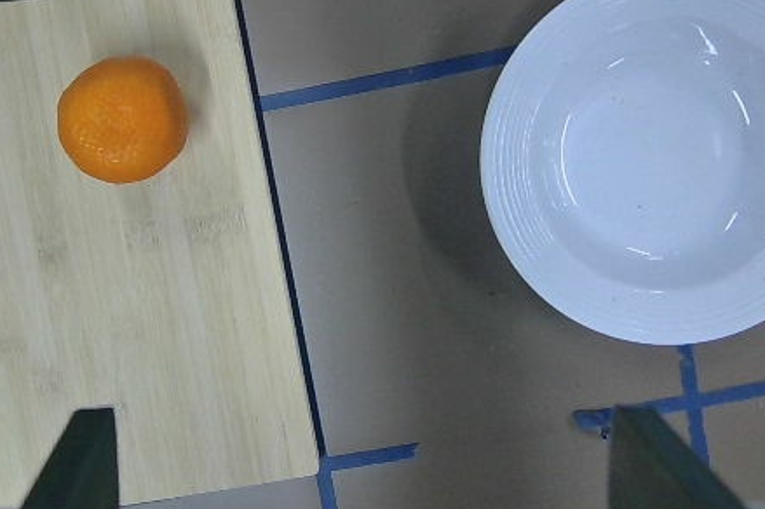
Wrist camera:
Question: Ignore everything else; how wide is the orange?
Answer: approximately 6.9 centimetres

